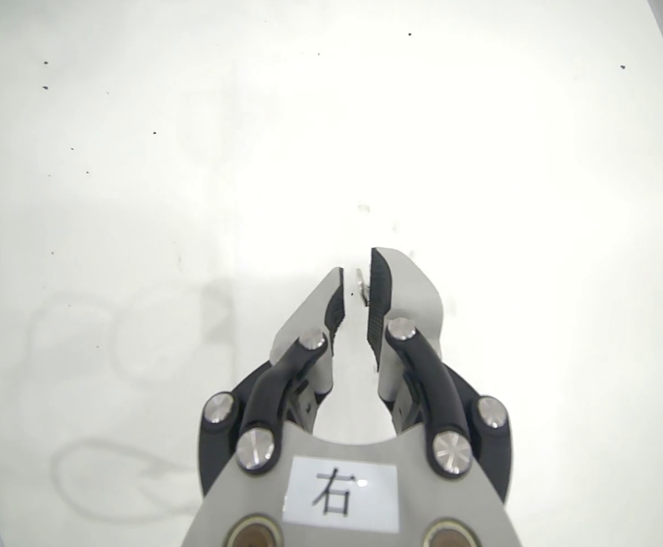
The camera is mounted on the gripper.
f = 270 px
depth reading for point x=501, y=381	0.153 meters
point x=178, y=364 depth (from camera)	0.148 meters
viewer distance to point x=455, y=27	0.162 meters
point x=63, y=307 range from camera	0.148 meters
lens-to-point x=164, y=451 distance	0.147 meters
